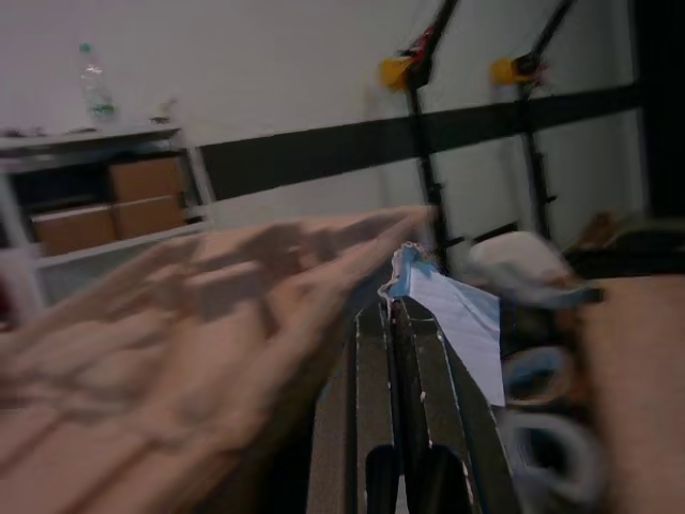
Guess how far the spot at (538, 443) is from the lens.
20.6 cm
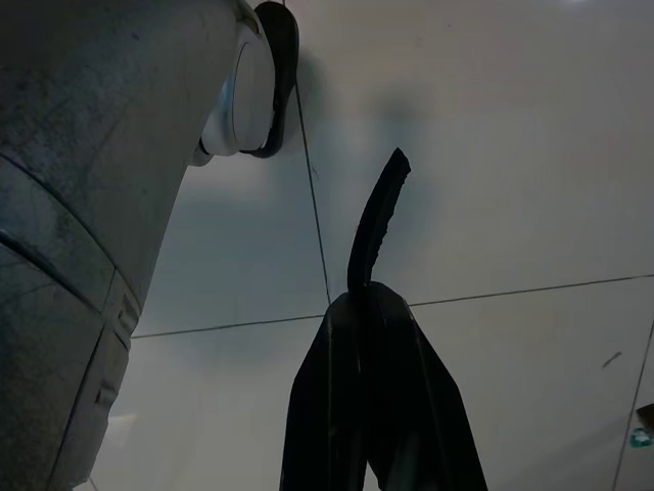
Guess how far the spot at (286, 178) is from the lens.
59.3 cm
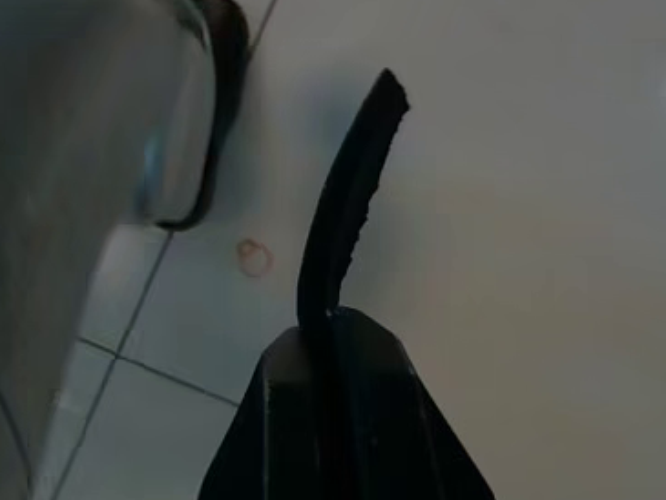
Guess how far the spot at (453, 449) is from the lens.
8.0 cm
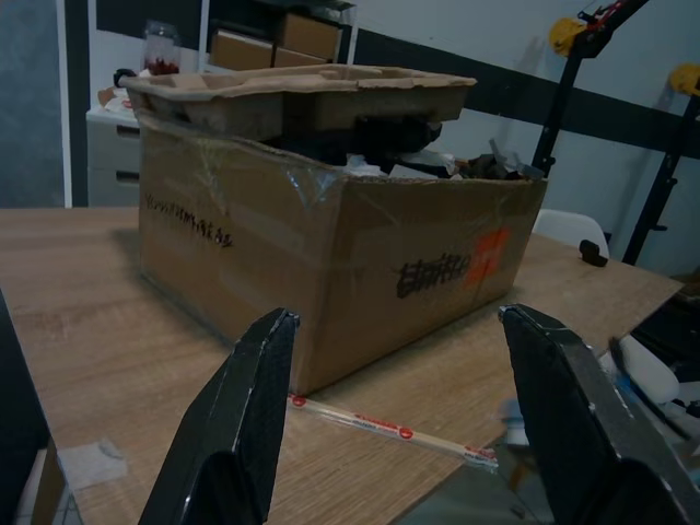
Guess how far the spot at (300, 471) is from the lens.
26.8 cm
